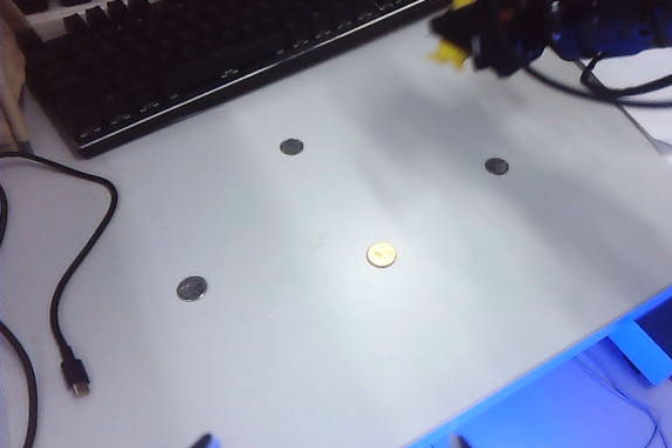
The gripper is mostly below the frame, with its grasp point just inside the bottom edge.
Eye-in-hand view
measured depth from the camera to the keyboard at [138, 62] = 42.9 centimeters
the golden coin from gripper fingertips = 27.1 centimeters
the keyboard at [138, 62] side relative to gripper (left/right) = left
